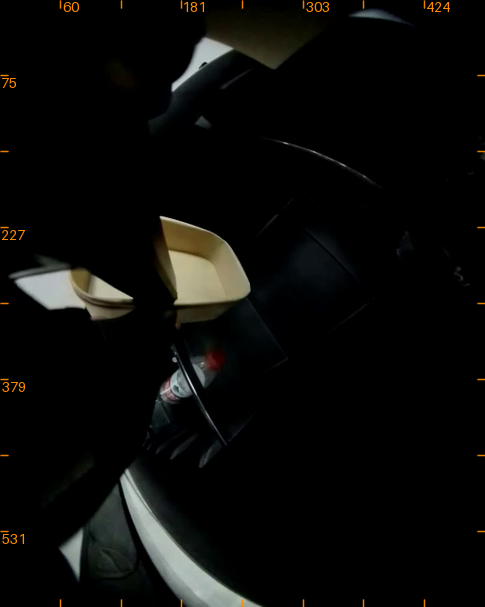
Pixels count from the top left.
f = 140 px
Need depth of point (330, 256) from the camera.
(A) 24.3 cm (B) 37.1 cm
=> A
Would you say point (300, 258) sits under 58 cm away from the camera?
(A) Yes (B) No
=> A
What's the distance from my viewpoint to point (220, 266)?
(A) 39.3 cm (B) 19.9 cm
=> B
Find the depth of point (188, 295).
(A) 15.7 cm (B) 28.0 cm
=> A
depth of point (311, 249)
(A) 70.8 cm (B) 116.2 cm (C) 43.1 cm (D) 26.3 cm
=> D
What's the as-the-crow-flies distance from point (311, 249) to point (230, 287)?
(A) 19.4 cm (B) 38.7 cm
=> A
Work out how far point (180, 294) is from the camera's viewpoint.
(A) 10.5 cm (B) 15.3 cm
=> B
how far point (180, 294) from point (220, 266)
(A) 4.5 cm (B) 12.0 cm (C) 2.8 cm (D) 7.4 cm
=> D
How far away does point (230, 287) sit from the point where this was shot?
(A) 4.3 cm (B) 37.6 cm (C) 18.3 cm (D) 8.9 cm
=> C
